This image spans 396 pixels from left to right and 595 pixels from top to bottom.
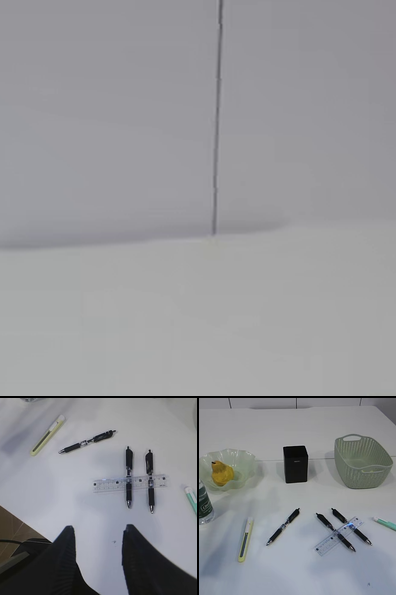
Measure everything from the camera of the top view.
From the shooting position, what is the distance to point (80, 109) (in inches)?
38.87

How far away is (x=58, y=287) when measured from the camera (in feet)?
2.928

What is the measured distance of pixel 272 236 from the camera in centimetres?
108.0

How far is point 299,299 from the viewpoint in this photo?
0.865m

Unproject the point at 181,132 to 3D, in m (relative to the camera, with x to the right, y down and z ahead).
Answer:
(-0.020, -0.080, 1.033)

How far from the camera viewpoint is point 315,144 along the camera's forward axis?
42.89 inches

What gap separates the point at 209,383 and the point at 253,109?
0.454m

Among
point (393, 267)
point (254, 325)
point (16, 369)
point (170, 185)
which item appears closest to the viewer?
point (16, 369)

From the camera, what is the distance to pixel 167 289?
895 mm

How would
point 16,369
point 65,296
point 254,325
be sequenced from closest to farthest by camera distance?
1. point 16,369
2. point 254,325
3. point 65,296

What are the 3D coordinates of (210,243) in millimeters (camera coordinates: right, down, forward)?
(16, 57, 1056)

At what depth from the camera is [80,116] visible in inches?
38.98

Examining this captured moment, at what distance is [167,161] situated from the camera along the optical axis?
1.040 meters

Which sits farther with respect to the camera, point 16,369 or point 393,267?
point 393,267

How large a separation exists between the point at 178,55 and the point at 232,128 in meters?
0.116

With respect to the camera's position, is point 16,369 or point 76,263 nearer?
point 16,369

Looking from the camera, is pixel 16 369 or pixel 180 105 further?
pixel 180 105

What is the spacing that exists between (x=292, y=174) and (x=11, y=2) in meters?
0.411

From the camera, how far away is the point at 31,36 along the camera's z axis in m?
0.943

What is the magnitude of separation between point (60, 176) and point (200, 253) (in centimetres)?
19.2

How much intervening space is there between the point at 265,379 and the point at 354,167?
0.485 m

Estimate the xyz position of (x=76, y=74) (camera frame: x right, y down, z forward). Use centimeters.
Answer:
(-14.1, -14.4, 97.2)

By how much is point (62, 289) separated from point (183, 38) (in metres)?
0.329
